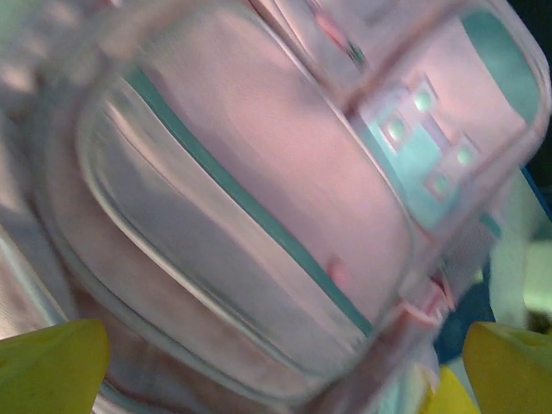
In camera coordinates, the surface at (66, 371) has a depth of 7.9 cm.
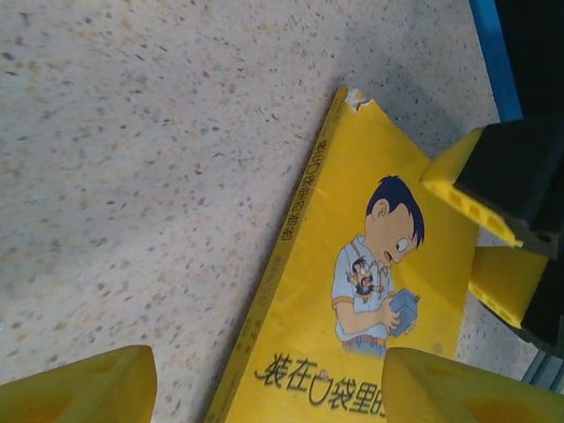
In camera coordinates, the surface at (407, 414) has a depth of 8.0 cm.
